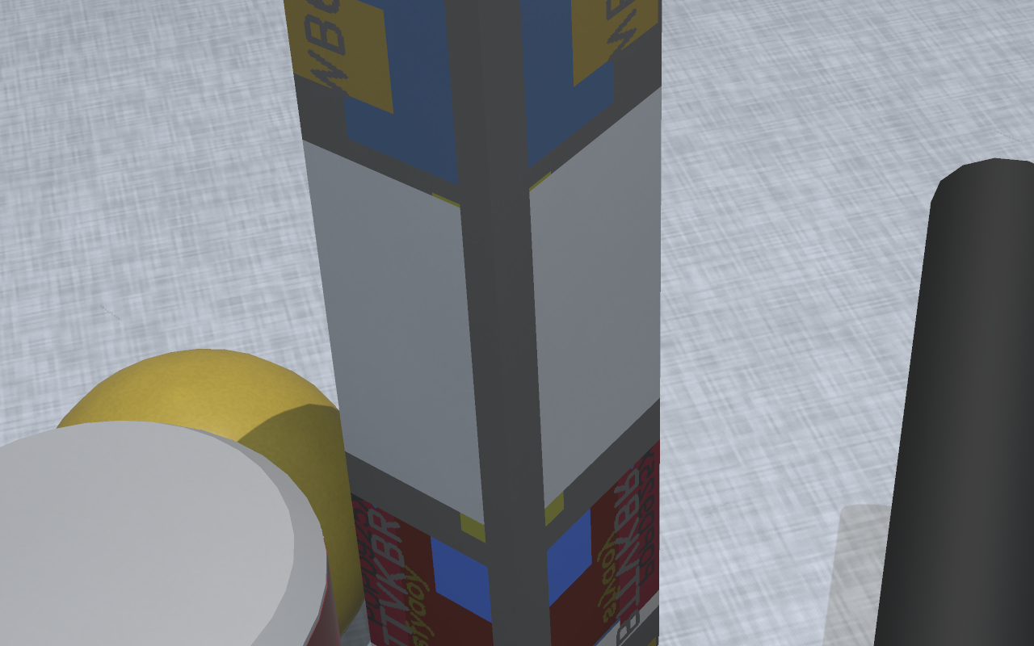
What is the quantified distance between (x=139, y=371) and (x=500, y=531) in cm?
8.6

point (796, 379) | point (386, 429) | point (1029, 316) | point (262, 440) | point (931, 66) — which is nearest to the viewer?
point (1029, 316)

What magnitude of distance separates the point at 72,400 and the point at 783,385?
0.566 feet

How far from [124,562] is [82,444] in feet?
0.08

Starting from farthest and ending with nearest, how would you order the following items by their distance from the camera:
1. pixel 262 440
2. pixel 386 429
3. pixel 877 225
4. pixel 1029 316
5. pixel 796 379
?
pixel 877 225 → pixel 796 379 → pixel 262 440 → pixel 386 429 → pixel 1029 316

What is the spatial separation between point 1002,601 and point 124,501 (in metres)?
0.12

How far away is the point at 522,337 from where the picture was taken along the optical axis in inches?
12.41

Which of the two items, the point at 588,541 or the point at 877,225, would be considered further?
the point at 877,225

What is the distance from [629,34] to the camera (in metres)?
0.31

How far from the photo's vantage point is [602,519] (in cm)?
36.5

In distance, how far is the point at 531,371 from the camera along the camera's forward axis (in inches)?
12.67

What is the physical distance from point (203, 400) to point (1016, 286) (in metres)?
0.16

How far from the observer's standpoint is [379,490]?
1.173 ft

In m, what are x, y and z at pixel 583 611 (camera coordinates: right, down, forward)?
(0.013, 0.055, 0.373)

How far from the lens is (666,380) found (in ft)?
1.55

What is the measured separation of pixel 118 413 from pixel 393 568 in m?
0.06

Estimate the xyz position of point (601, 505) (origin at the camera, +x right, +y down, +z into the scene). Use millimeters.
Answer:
(16, 34, 362)

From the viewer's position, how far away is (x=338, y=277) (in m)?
0.33

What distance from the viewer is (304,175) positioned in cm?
54.7

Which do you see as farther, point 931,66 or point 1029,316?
point 931,66

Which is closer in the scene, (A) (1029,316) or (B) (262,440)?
(A) (1029,316)

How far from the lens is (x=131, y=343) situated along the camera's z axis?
494 mm

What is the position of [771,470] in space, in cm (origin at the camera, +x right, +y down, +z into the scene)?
(5.8, 3.4, 44.9)
